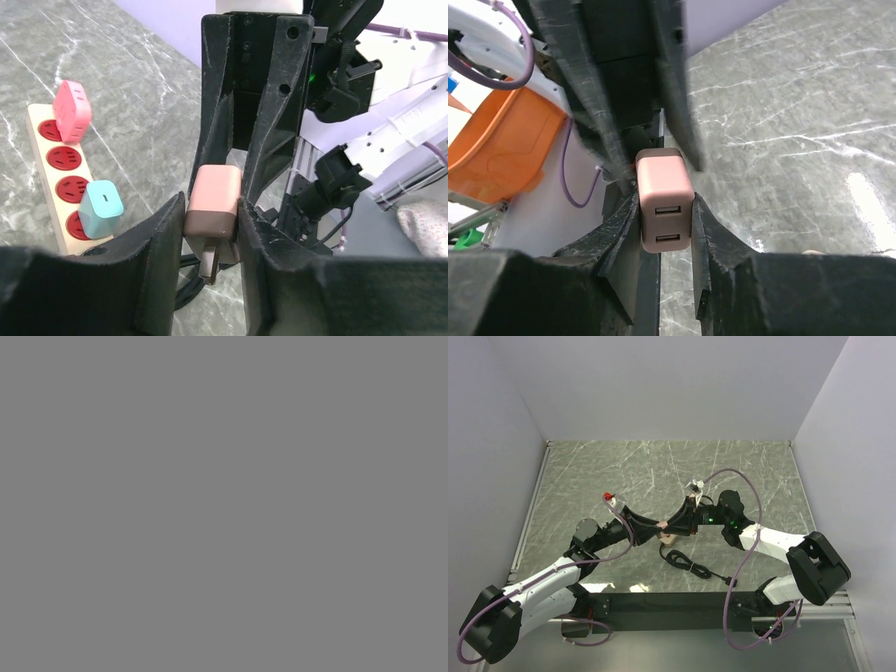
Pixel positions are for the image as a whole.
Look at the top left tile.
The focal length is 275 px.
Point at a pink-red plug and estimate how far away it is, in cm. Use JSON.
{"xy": [72, 109], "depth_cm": 30.4}
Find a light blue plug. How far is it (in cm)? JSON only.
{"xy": [101, 209], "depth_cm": 25.4}
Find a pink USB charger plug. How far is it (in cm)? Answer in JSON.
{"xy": [215, 196], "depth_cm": 14.1}
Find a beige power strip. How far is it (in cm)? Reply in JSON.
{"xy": [36, 122], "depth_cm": 33.1}
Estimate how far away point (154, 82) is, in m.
0.57
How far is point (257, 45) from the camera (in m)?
0.17
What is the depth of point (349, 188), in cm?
44.4
